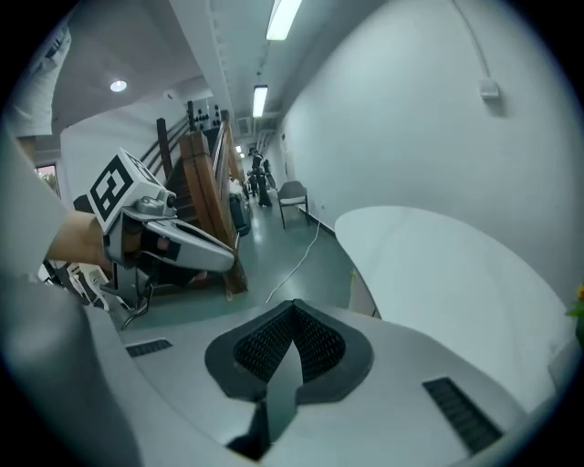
What depth does the camera see the spot at (283, 204) at? (in metres) Format: JSON
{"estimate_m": 2.43}
Compare the spot at (209, 297) with the spot at (185, 242): which one is closer to the camera? Format: JSON
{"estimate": "spot at (185, 242)"}
Check which of the spot at (220, 297) and the spot at (276, 232) is farther from the camera. Format: JSON
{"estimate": "spot at (276, 232)"}
